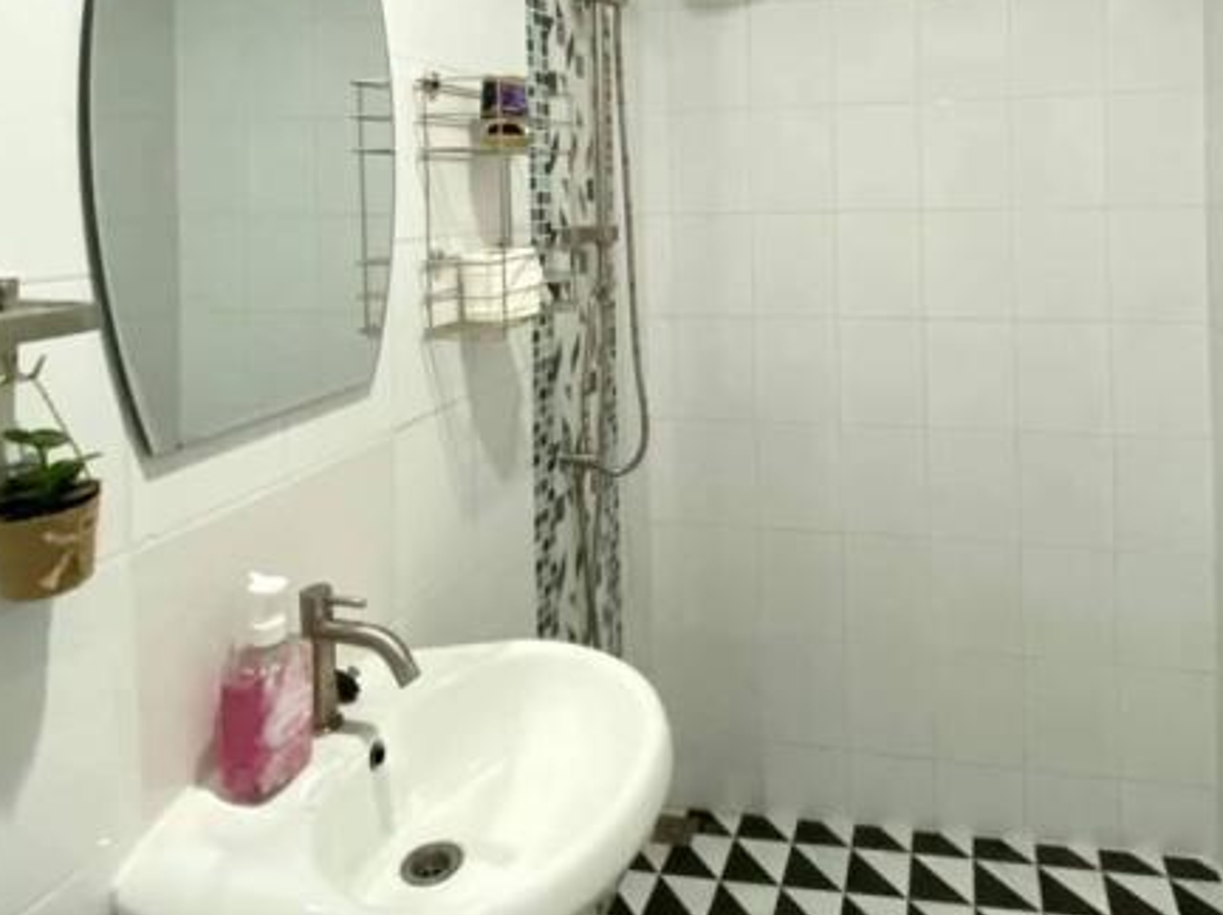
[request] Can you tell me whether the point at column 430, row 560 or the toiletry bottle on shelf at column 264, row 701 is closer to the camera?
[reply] toiletry bottle on shelf at column 264, row 701
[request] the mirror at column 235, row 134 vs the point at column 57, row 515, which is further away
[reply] mirror at column 235, row 134
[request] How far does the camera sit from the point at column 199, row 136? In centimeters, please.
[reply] 120.4
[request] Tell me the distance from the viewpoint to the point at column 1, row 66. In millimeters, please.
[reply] 1009
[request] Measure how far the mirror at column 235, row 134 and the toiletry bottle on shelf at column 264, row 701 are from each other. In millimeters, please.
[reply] 493
